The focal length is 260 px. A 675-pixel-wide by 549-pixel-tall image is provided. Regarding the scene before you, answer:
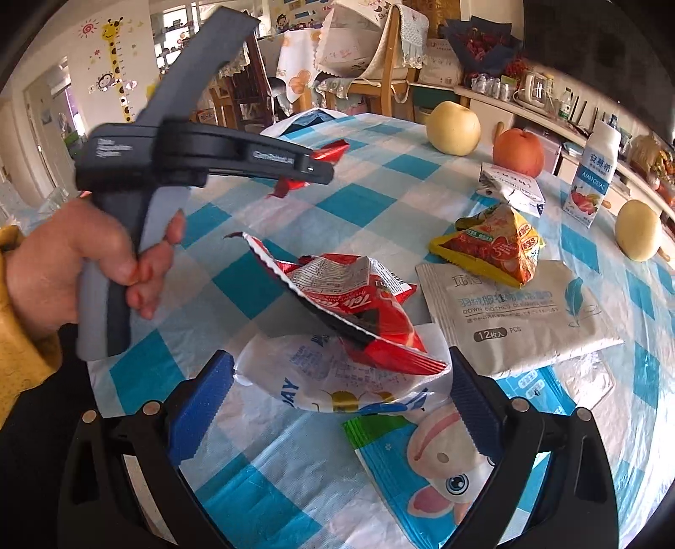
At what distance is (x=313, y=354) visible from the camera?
104 millimetres

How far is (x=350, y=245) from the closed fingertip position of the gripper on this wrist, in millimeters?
91

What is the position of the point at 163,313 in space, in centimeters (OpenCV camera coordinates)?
(-13.2, 2.5, 16.1)

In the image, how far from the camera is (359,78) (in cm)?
111.1

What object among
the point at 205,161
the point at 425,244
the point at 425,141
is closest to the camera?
the point at 205,161

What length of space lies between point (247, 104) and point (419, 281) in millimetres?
1675

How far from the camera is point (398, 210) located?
225mm

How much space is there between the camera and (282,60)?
3.096 ft

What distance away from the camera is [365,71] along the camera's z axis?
104.5 cm

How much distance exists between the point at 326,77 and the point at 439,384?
5.430 feet

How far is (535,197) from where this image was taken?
0.140 meters

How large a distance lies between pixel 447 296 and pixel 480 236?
1.89 inches

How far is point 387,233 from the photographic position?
204 mm

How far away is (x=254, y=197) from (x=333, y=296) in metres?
0.188

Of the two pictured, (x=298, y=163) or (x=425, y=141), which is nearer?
(x=298, y=163)

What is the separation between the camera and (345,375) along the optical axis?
0.094 m

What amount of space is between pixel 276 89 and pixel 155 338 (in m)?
1.443

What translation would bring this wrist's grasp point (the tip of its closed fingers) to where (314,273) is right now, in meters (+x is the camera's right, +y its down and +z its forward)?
(-0.015, -0.040, 0.009)

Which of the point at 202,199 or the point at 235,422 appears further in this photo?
the point at 202,199

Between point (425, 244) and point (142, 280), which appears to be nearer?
point (142, 280)

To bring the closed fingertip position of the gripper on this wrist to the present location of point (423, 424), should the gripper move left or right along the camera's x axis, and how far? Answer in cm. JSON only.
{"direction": "right", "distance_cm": 3.5}

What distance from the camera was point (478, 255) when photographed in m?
0.148

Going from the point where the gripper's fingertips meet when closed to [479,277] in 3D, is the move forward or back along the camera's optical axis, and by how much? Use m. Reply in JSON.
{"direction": "forward", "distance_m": 0.022}

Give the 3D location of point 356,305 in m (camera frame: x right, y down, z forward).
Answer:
(0.007, 0.011, 0.106)

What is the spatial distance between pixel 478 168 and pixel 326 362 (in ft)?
1.063

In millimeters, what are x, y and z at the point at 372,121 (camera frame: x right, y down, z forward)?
(63, -301, 429)

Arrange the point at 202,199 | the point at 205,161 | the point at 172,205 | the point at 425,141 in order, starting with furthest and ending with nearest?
the point at 425,141
the point at 202,199
the point at 172,205
the point at 205,161
